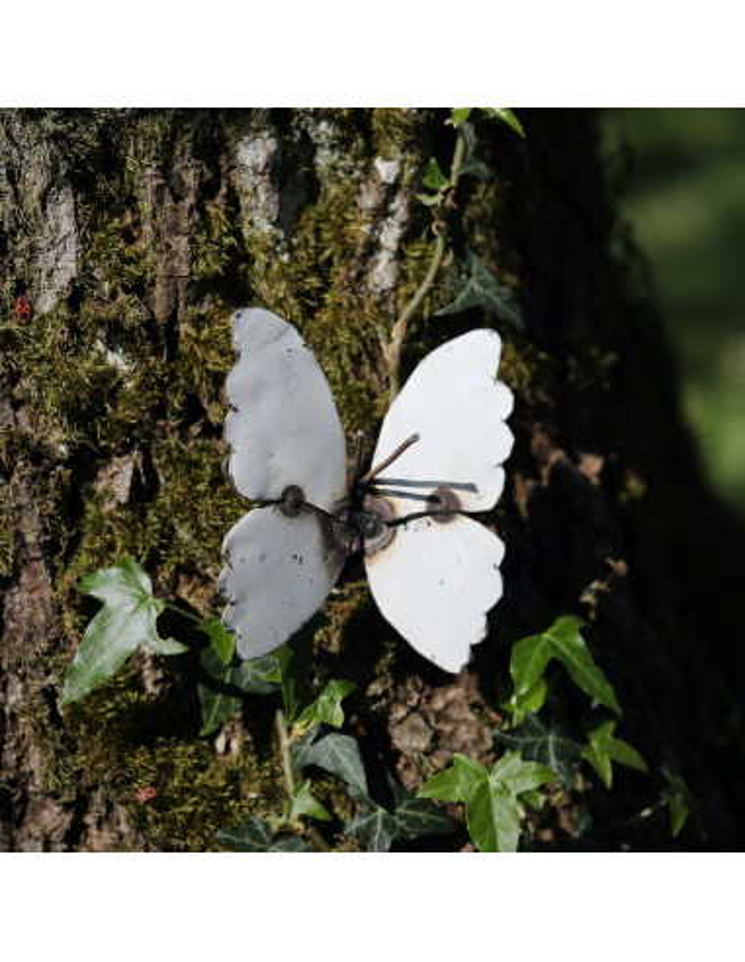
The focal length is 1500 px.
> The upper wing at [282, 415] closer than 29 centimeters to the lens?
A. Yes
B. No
B
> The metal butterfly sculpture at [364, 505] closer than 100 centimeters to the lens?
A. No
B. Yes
B
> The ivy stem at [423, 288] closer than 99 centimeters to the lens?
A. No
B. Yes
B
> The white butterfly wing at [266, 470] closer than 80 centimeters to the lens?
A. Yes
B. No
A
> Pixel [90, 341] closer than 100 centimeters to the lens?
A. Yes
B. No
A
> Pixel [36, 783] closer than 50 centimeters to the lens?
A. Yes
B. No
B
